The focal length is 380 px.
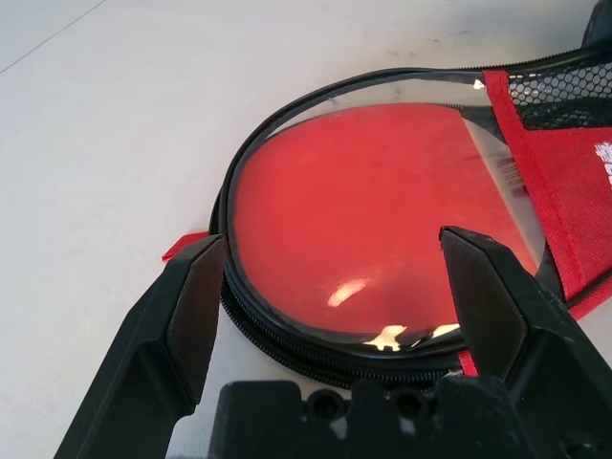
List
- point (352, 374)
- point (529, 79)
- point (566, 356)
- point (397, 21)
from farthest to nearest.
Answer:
point (397, 21) → point (529, 79) → point (352, 374) → point (566, 356)

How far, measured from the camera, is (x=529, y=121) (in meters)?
0.206

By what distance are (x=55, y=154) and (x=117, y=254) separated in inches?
4.55

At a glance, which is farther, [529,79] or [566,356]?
[529,79]

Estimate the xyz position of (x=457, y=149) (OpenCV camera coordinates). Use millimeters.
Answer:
(85, -46, 211)

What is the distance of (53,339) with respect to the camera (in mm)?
188

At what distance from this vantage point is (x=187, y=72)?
31.7 cm

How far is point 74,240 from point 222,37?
0.228 m

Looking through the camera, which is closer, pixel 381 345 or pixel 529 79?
pixel 381 345

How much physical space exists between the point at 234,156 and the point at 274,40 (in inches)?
5.88

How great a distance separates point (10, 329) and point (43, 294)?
0.022 meters

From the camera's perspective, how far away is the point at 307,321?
0.166 metres

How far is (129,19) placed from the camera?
1.263 feet

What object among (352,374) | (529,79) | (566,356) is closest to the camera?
(566,356)

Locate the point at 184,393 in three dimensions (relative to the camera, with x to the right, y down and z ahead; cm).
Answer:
(-2.8, 3.7, 8.5)

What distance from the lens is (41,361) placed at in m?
0.182

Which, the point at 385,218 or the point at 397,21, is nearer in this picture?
the point at 385,218

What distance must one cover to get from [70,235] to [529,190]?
0.257 m

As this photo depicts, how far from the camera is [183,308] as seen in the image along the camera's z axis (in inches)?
3.36

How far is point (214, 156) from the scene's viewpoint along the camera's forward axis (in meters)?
0.254

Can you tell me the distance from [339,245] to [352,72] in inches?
6.56

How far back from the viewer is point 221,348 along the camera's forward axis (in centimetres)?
17.9

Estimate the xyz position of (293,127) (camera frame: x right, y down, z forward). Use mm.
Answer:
(-9, -68, 249)
